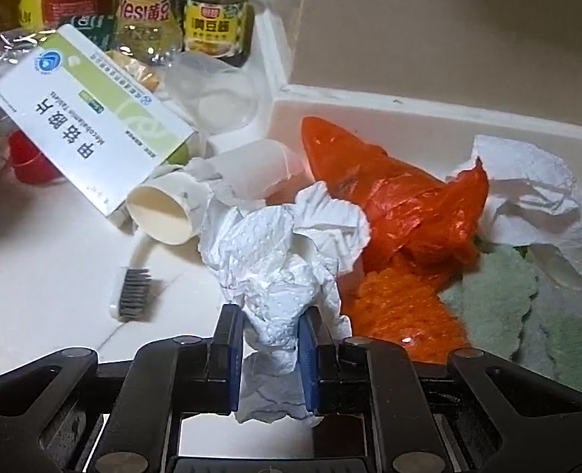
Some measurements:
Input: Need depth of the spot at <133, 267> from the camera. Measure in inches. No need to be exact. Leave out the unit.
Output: 10
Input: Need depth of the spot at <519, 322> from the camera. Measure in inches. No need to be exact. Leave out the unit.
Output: 8
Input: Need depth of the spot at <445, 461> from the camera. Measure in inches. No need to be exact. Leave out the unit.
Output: 2
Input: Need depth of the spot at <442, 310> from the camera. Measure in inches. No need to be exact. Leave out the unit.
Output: 8
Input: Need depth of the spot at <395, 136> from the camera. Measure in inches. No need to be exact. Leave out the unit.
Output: 14
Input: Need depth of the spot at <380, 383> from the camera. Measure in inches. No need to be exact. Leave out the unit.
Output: 3
